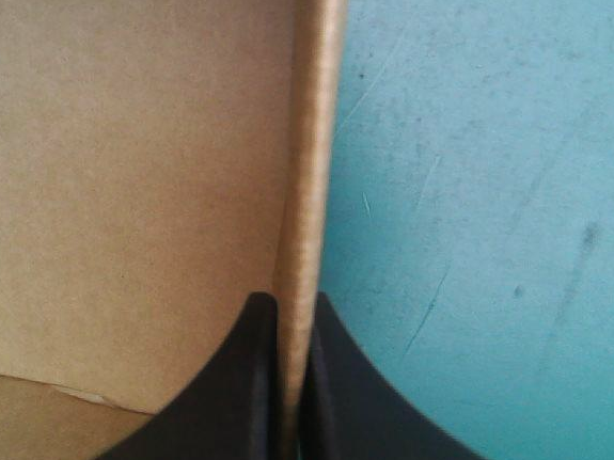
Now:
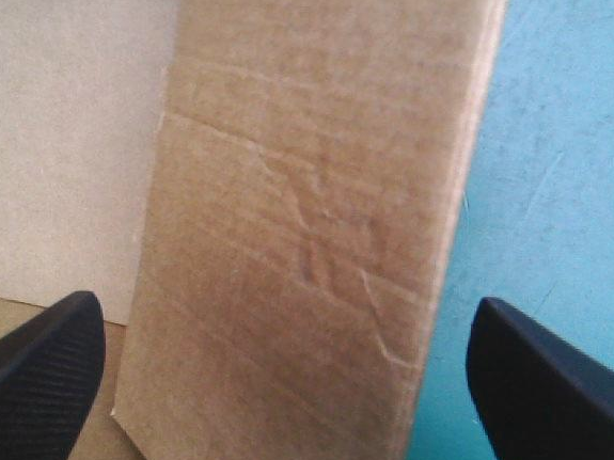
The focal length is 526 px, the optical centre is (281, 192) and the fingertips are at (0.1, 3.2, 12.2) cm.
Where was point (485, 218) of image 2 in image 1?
[384, 216]
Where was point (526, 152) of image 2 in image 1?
[411, 157]
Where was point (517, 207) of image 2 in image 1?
[408, 204]
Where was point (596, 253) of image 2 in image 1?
[478, 237]
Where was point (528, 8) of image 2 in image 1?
[397, 40]
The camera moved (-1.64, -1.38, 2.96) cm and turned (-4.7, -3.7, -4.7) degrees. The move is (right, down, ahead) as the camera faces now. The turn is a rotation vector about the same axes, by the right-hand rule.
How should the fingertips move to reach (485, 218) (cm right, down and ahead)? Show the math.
Match in image 1: (384, 216)
Lens distortion: small
With the camera's turn undone = (384, 216) rotated by (4.7, 3.7, 4.7) degrees = (419, 183)
Parallax in x = 419 - 485 = -66 px
Pixels from centre = 419 - 281 = 138 px
Depth = (focal length * move right - pixels from centre * move ahead) / parallax = (526 * (-1.64) - 138 * 2.96) / (-66) = (-862.64 - 408.48) / (-66) = -1271.12 / (-66) = 19.3 cm
Right of the camera = (x - centre x) * depth / focal length = (485 - 281) * 19.3 / 526 = 7.5 cm
Down from the camera = (y - centre y) * depth / focal length = (218 - 192) * 19.3 / 526 = 1.0 cm
Offset = (right, down, depth) - fingertips = (7.5, 1.0, 19.3) - (0.1, 3.2, 12.2) = (7.4, -2.2, 7.1) cm
If I closed now, would that point be between the fingertips? no
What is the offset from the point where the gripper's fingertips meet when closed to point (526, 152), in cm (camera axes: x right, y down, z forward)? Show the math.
Match in image 1: (411, 157)
Lens distortion: small
With the camera's turn undone = (411, 157) rotated by (4.7, 3.7, 4.7) degrees = (453, 125)
Parallax in x = 453 - 526 = -73 px
Pixels from centre = 453 - 281 = 172 px
Depth = (focal length * move right - pixels from centre * move ahead) / parallax = (526 * (-1.64) - 172 * 2.96) / (-73) = (-862.64 - 509.12) / (-73) = -1371.76 / (-73) = 18.8 cm
Right of the camera = (x - centre x) * depth / focal length = (526 - 281) * 18.8 / 526 = 8.8 cm
Down from the camera = (y - centre y) * depth / focal length = (152 - 192) * 18.8 / 526 = -1.4 cm
Offset = (right, down, depth) - fingertips = (8.8, -1.4, 18.8) - (0.1, 3.2, 12.2) = (8.7, -4.6, 6.6) cm
If I closed now, would that point be between the fingertips? no
